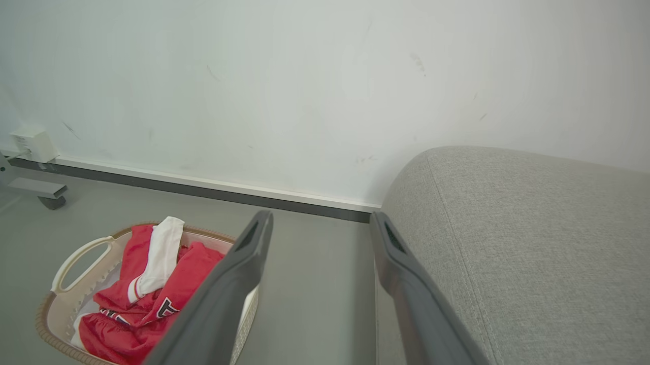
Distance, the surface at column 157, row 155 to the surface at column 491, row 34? Approximately 82.3 cm.
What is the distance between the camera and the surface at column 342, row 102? Roughly 52.4 cm from the viewpoint.
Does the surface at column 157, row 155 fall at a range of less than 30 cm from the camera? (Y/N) N
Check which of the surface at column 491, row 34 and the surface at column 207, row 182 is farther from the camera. Looks like the surface at column 207, row 182.
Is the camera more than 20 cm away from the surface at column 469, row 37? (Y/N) Y
